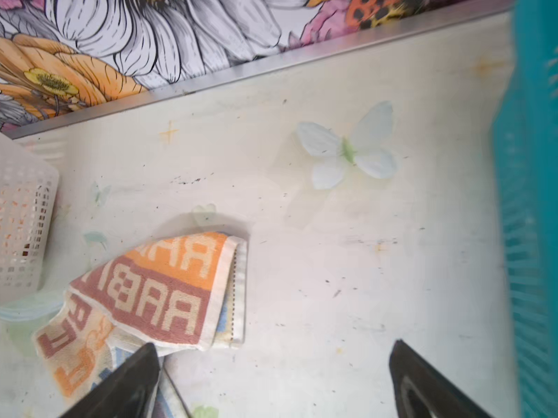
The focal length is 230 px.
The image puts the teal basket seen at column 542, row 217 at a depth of 0.121 metres.
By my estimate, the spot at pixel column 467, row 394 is 0.193 metres from the camera.
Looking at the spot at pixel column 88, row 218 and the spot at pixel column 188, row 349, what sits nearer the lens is the spot at pixel column 188, row 349.
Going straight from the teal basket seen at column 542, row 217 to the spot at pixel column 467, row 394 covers 0.161 metres.
